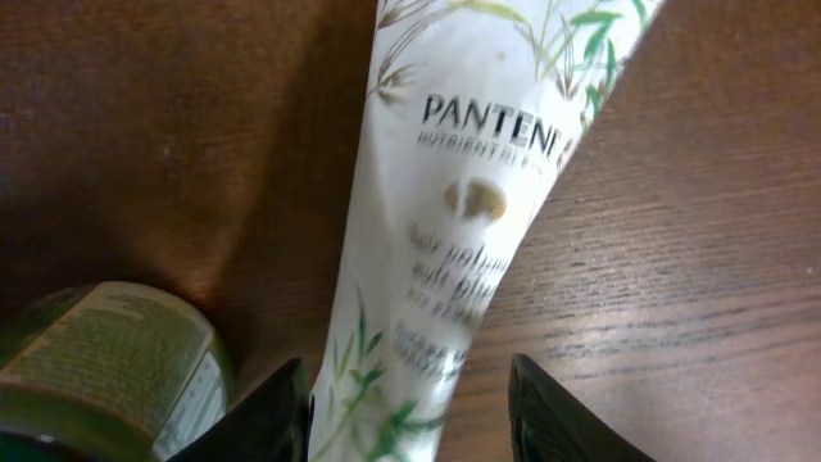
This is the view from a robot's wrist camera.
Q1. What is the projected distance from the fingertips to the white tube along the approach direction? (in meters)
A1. 0.018 meters.

